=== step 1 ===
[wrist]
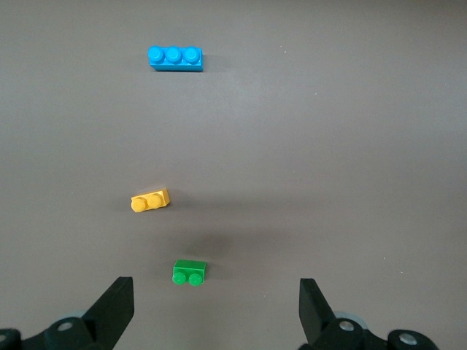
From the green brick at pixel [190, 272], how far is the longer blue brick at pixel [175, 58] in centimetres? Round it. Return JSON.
{"answer_cm": 41}
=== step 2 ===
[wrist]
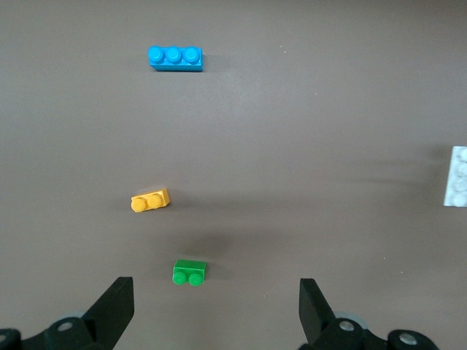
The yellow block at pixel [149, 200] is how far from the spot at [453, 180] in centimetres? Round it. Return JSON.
{"answer_cm": 61}
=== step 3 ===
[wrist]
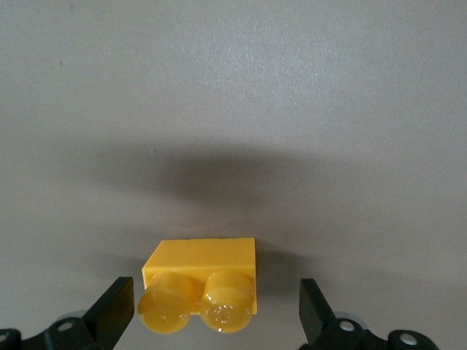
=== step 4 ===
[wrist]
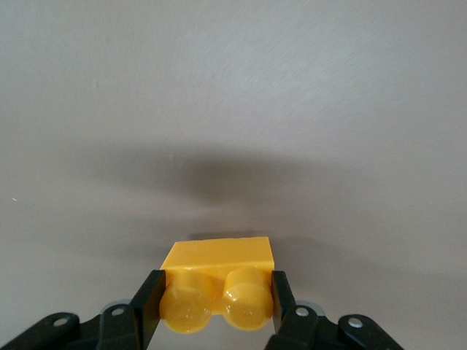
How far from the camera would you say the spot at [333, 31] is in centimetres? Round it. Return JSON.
{"answer_cm": 18}
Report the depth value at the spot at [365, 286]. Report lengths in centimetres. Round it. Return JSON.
{"answer_cm": 22}
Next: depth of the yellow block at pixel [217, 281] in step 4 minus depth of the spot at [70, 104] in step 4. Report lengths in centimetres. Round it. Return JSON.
{"answer_cm": -5}
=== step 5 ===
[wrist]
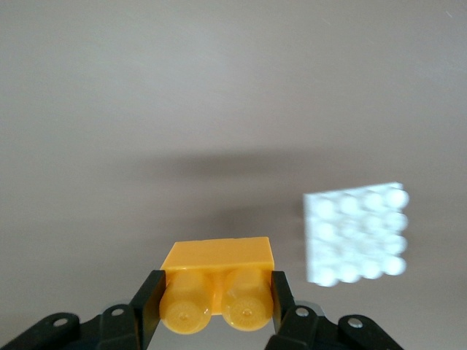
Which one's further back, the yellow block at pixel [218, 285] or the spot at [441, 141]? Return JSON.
{"answer": "spot at [441, 141]"}
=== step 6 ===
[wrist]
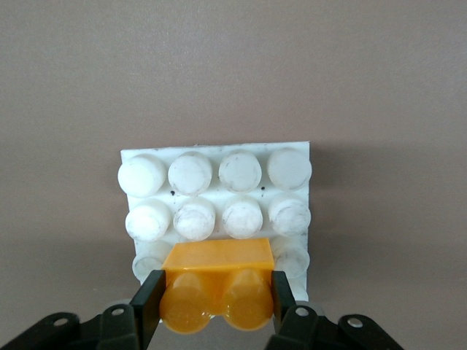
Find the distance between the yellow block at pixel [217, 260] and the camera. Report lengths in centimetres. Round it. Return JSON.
{"answer_cm": 16}
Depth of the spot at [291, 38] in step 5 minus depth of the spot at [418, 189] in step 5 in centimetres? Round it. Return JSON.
{"answer_cm": -6}
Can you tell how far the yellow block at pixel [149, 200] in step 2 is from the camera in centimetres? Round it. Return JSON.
{"answer_cm": 53}
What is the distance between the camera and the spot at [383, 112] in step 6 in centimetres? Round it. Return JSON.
{"answer_cm": 19}
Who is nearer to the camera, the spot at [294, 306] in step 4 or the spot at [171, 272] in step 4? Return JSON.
{"answer": "spot at [294, 306] in step 4"}
